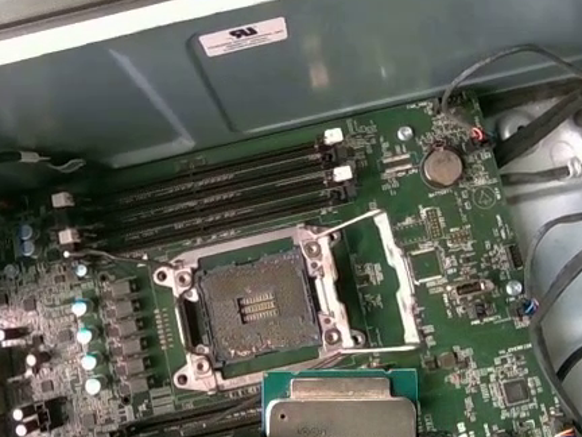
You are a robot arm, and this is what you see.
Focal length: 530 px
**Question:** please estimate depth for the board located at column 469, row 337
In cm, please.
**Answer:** 27.7 cm.

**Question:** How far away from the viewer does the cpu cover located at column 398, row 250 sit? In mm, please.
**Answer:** 283 mm.

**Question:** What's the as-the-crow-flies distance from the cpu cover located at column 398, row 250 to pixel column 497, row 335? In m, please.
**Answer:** 0.068 m.

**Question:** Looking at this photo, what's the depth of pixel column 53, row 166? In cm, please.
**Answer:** 27.3 cm.

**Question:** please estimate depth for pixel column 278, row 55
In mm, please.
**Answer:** 207 mm.

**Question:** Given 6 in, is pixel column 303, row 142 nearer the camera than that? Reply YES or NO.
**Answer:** NO.

